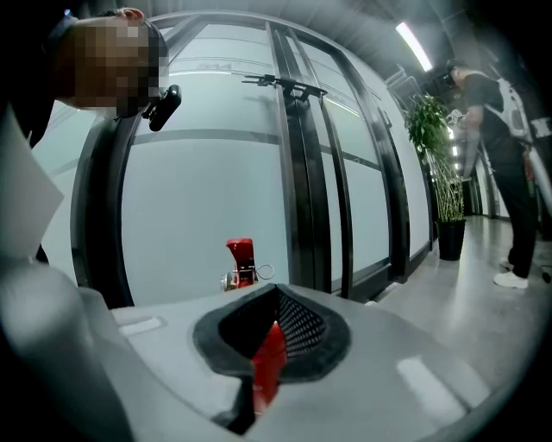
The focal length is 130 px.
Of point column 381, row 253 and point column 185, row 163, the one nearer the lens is point column 185, row 163.
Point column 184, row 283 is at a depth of 13.4 inches.
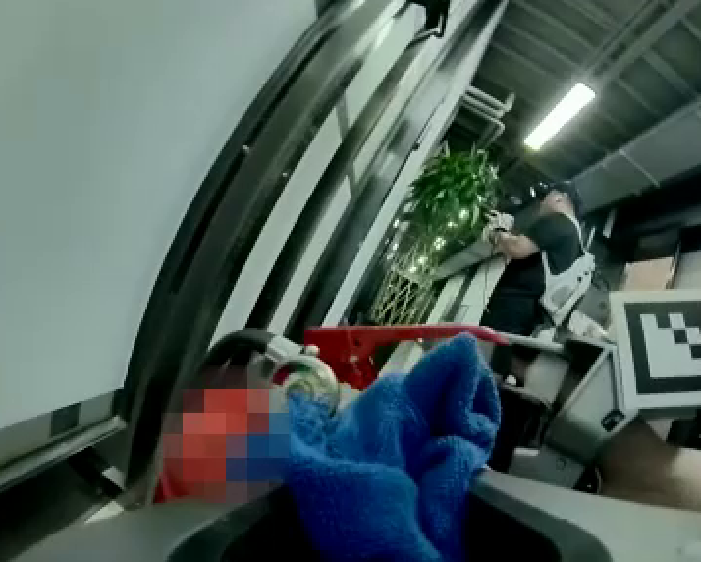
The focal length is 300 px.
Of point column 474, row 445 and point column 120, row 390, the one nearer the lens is point column 474, row 445.
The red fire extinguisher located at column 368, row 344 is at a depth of 5.9 inches.
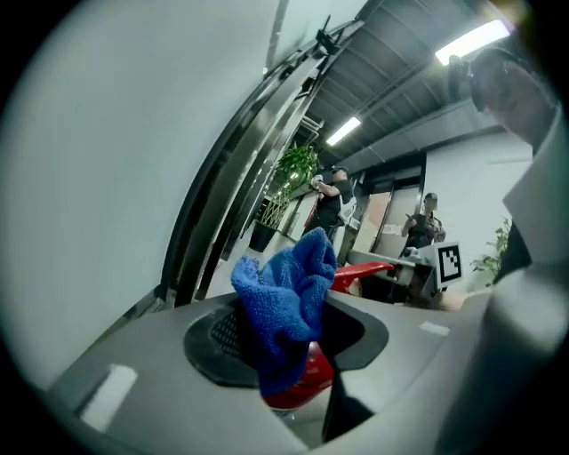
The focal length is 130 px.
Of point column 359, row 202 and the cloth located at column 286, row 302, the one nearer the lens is the cloth located at column 286, row 302.
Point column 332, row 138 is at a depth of 116.5 inches.
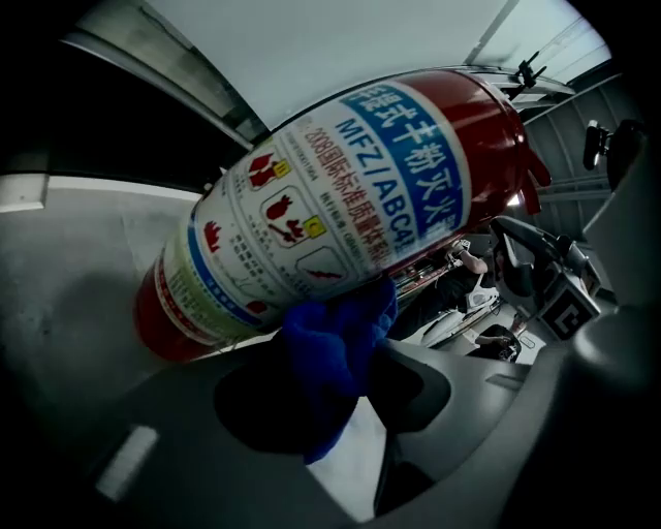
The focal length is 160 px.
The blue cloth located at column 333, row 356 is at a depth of 2.7 inches.
